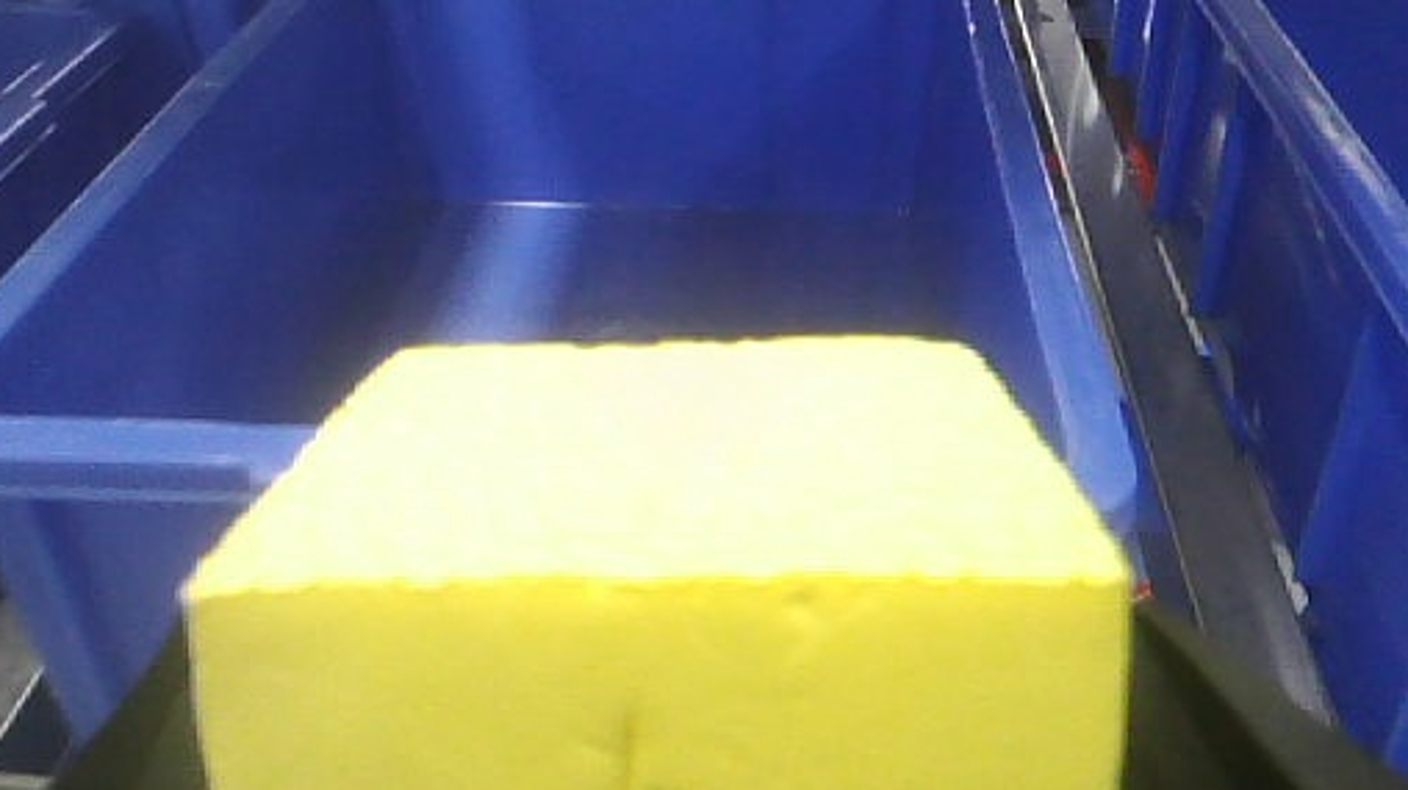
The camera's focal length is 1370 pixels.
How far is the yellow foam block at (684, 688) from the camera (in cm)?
7.6
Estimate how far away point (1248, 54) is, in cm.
59.1
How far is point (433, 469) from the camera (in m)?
0.087
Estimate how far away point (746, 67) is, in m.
0.786
